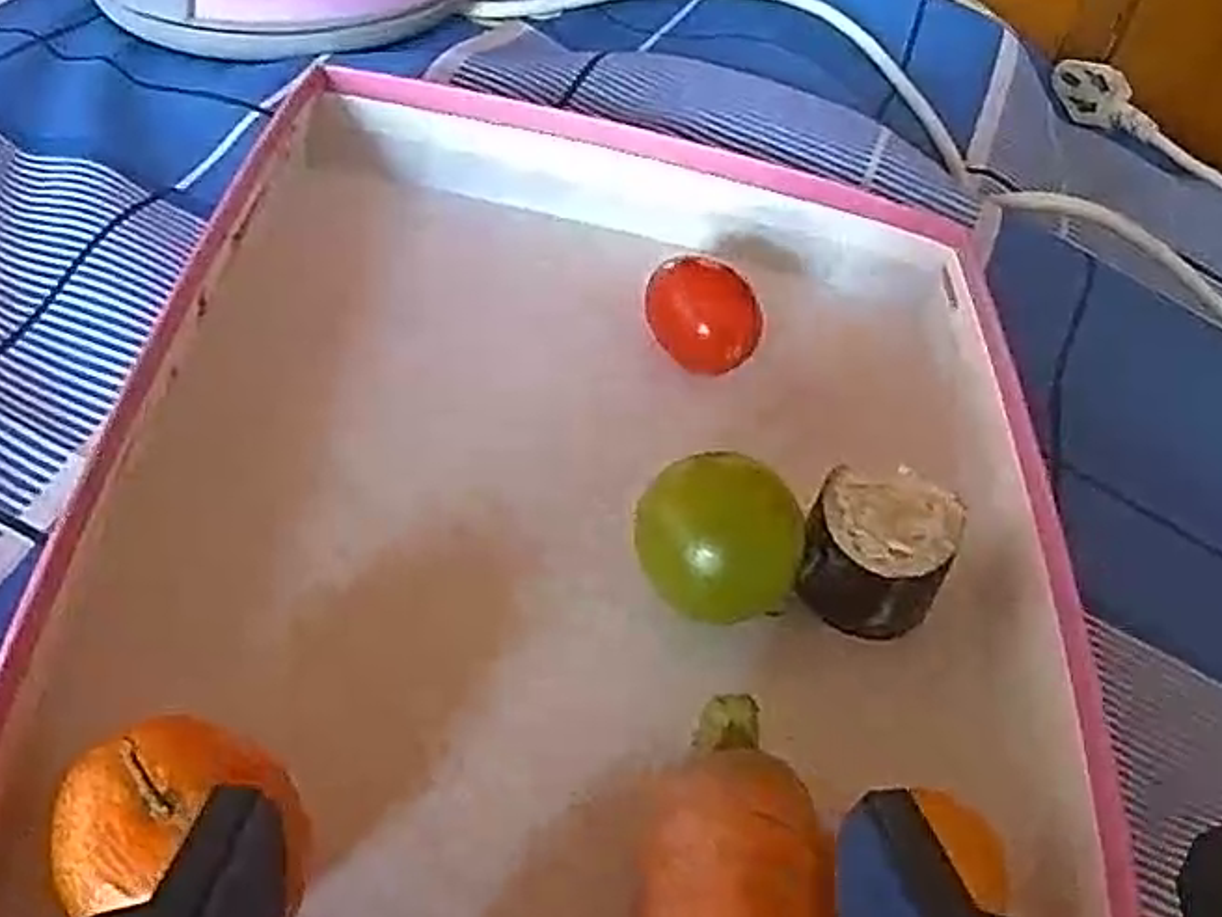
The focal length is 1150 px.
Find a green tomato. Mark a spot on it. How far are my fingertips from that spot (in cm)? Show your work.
Where the fingertips would meet: at (555, 804), depth ≈ 13.1 cm
Green tomato: at (716, 530), depth ≈ 21.1 cm
Ahead = object depth − fingertip depth = 21.1 − 13.1 = 8.0 cm
Right of the fingertips ≈ 3.0 cm
Down from the fingertips ≈ -3.0 cm
Total distance = √(ahead² + right² + down²) = √(8.0² + 3.0² + (-3.0)²) = 9.1 cm
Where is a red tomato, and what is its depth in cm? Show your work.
Position in the image: (706, 312)
Edges: (658, 267), (747, 357)
Span in the image = √((747 − 658)² + (357 − 267)²) = 127 px
Physical span ≈ 3.0 cm
Depth = focal length × physical span ÷ span in the image = 1150 × 3.0 ÷ 127 = 27.2 cm
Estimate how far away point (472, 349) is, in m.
0.265
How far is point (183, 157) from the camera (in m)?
0.297
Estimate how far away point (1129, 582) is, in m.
0.274
